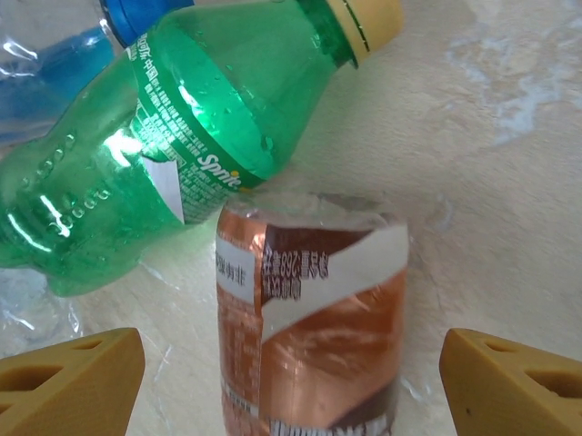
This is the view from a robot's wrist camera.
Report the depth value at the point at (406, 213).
0.137 m.
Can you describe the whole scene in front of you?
Several plastic bottles lie on a pale, mottled surface, including a green Sprite bottle and one with a brown wrapper between my gripper fingers. Part of a clear bottle with a blue cap and blue label shows in the upper left corner. My two tan gripper fingers reach in from the lower left and lower right.
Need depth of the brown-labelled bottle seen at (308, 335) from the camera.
It's 0.086 m away.
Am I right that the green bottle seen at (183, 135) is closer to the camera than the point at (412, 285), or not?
yes
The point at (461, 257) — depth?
I'd say 0.132 m.
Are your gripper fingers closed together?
No, they are spread apart.
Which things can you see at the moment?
I can see a green Sprite bottle with a yellow cap, a brown-wrapped bottle, part of a clear bottle with a blue cap, some clear plastic at the left edge and my two tan gripper fingers.
